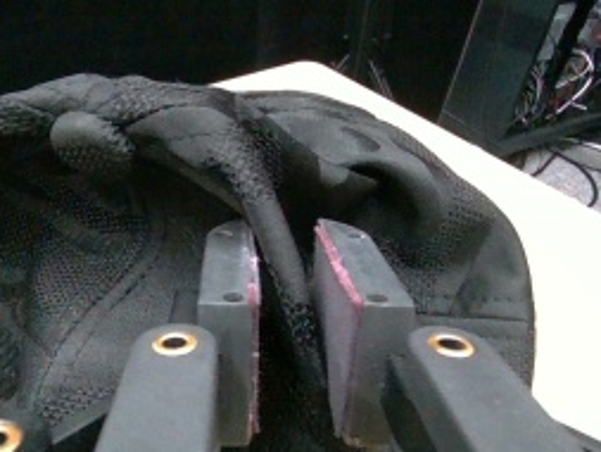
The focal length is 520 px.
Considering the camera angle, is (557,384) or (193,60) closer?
(557,384)

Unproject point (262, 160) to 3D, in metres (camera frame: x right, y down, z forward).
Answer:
(-0.009, -0.014, 0.114)

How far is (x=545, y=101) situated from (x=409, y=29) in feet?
1.829

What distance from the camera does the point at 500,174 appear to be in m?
0.519

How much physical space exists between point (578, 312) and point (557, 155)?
1.753 meters

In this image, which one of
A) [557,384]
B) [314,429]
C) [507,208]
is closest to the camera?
[314,429]

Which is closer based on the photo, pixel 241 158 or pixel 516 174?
pixel 241 158

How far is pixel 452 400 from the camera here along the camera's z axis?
62mm

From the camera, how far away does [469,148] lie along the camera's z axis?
553 mm

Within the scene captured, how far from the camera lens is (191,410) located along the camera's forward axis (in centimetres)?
5.9

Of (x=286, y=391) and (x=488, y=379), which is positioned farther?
(x=286, y=391)

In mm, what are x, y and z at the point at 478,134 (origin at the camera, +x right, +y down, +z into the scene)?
(530, -274, 1639)

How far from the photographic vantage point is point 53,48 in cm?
105.9

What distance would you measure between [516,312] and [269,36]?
1.410 meters

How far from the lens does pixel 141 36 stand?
1181 mm

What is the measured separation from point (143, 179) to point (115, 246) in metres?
0.018

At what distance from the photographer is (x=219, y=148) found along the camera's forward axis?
0.359ft

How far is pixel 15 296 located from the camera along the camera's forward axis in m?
0.121

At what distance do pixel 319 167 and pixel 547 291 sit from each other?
0.332 metres

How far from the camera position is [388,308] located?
3.10 inches

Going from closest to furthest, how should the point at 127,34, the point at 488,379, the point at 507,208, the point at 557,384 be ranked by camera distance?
the point at 488,379 → the point at 557,384 → the point at 507,208 → the point at 127,34

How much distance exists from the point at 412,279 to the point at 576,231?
38.5 cm

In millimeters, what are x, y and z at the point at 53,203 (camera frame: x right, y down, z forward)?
(-62, -6, 124)
